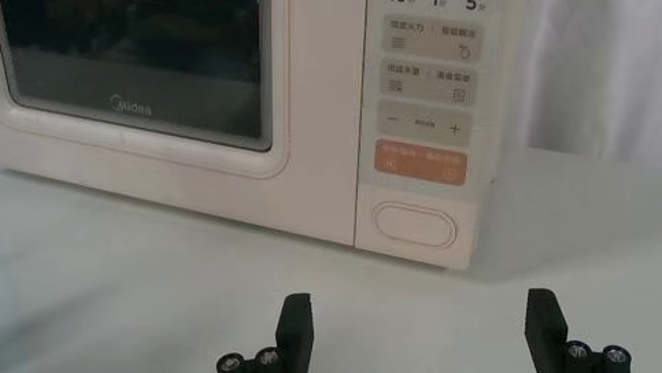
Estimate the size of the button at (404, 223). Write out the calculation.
Actual span ~ 5.6 cm
Edge pixels: (373, 217), (455, 233)
Span in pixels = sqrt((455 - 373)**2 + (233 - 217)**2) = 84 px
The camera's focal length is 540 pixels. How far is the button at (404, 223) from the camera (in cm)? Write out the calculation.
Distance from the camera = focal length * actual span / span in pixels = 540 * 5.6 / 84 = 36.0 cm
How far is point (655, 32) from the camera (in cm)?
60.0
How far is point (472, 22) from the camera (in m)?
0.302
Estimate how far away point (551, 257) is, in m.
0.410
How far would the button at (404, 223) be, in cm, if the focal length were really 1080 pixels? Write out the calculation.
Distance from the camera = focal length * actual span / span in pixels = 1080 * 5.6 / 84 = 72.0 cm
